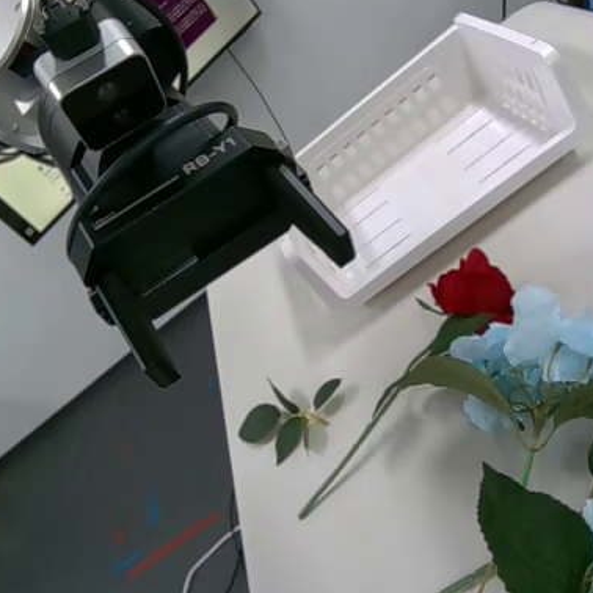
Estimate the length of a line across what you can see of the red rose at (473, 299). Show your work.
Physical size ≈ 5.9 cm
Endpoints: (457, 314), (504, 274)
Size in the image = √((504 - 457)² + (314 - 274)²) = 62 px
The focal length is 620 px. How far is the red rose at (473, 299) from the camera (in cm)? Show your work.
Depth = focal length · physical size / size in the image = 620 · 5.9 / 62 = 59.0 cm
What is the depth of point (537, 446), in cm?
50.9
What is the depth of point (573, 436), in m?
0.50
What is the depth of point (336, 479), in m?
0.62
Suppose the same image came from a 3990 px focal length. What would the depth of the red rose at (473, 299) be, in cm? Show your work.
Depth = focal length · physical size / size in the image = 3990 · 5.9 / 62 = 379.7 cm
